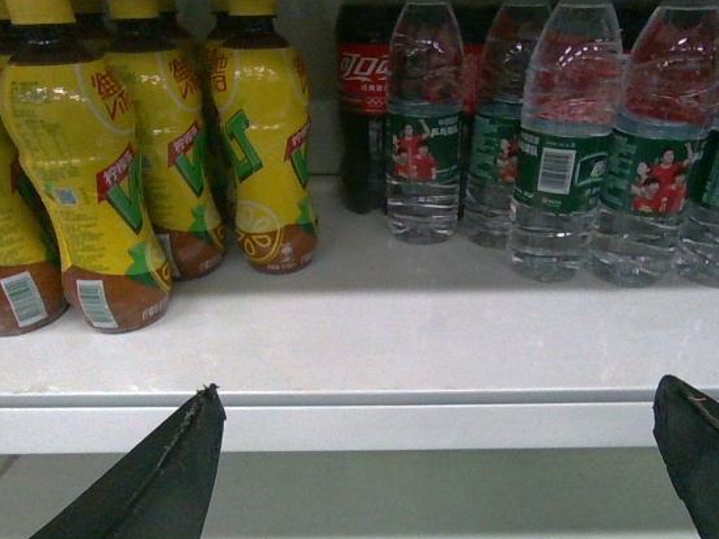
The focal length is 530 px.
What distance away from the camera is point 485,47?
1.339 feet

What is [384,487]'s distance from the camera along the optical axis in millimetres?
537

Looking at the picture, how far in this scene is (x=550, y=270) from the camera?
40.0cm

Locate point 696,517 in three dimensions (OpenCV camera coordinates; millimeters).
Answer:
(58, 43, 85)

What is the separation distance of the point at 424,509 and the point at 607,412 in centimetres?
27.9

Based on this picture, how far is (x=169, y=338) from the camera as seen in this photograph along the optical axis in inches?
14.06

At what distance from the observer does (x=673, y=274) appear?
408 millimetres

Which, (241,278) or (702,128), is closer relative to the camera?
(702,128)

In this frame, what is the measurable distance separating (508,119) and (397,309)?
17.2cm

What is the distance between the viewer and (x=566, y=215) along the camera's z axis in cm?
37.5

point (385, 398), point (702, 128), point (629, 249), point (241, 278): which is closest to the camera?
point (385, 398)

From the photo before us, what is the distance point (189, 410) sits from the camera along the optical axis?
0.089 meters

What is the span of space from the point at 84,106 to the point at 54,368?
159 mm

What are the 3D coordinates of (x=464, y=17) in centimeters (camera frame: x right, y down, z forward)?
(8.4, -20.1, 42.4)

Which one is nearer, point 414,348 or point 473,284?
point 414,348

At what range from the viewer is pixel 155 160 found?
373mm

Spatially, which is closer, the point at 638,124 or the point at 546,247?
the point at 638,124

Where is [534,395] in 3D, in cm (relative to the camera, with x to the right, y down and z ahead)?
(10.3, 7.4, 30.1)

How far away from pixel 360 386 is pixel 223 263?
197 mm

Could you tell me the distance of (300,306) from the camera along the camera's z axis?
38.8cm

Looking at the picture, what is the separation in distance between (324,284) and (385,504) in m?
0.254

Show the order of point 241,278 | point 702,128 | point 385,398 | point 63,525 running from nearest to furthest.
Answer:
1. point 63,525
2. point 385,398
3. point 702,128
4. point 241,278

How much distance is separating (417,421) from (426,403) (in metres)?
0.012
